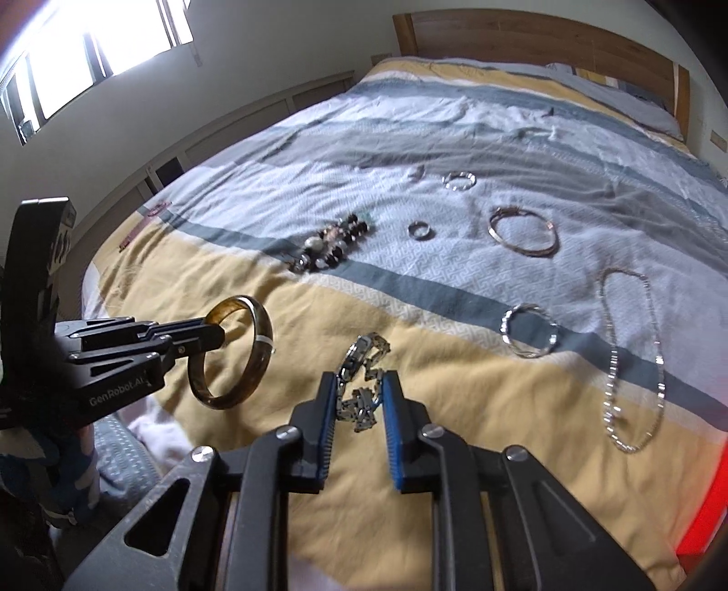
What's the range from the camera to pixel column 389, row 143 (cm)?
41.2 cm
Pixel column 245, row 169 is less than 80 cm from camera, true? Answer yes or no.
yes
Is it pixel column 186, row 273 or pixel column 274, row 171 that's closer to the camera?
pixel column 186, row 273
What's the range from the camera to pixel column 301, row 324 (cm)?
20.3 cm
